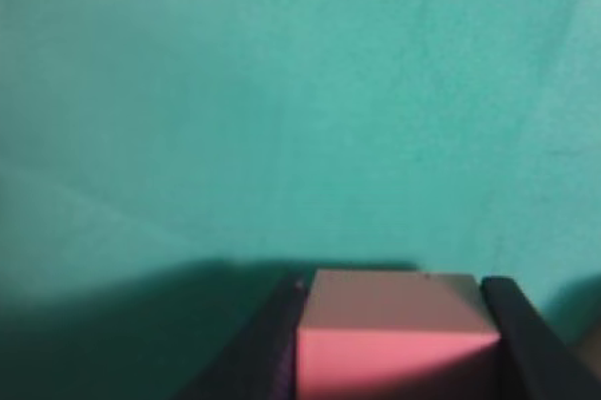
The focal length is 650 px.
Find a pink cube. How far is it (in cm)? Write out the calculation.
Location: (396, 347)
Edge pixels: (297, 372), (494, 372)
Size in the image = 494 - 297 = 197 px
Real size ≈ 2.8 cm
Depth = focal length * real size / size in the image = 650 * 2.8 / 197 = 9.2 cm
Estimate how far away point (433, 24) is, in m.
0.142
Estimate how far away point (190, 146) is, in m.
0.146
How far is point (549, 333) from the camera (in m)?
0.095
